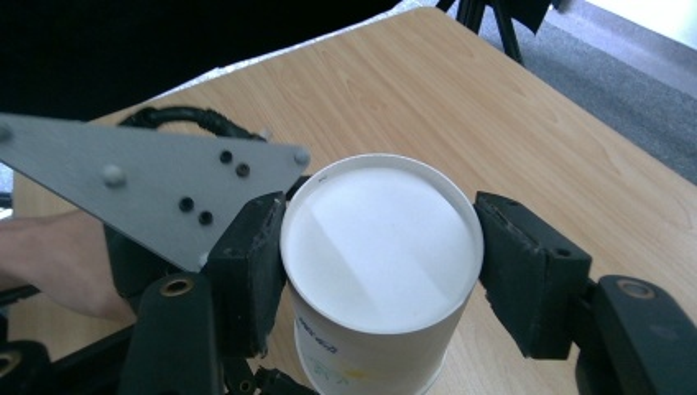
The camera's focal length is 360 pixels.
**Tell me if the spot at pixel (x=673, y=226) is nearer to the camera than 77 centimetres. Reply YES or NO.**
YES

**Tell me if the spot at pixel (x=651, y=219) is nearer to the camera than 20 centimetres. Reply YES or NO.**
NO

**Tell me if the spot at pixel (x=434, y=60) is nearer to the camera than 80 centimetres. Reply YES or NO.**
YES

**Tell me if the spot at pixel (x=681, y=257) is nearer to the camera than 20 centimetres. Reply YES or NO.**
NO

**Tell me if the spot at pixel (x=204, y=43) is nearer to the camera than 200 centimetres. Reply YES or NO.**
YES

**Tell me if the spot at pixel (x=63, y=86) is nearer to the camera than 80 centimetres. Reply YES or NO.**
NO

